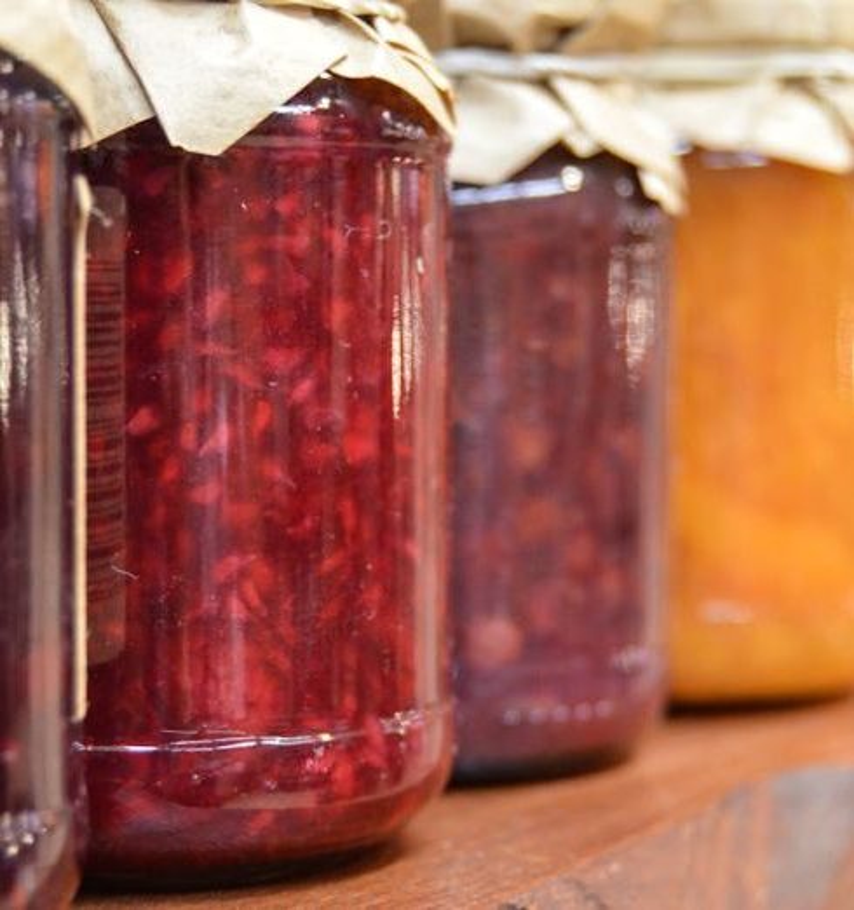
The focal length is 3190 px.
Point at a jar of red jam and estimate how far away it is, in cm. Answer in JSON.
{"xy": [267, 488], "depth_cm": 53.6}
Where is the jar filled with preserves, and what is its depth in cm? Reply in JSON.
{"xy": [553, 417], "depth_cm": 64.1}
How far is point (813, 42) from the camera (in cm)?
72.0
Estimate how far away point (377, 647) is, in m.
0.552
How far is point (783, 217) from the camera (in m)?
0.728
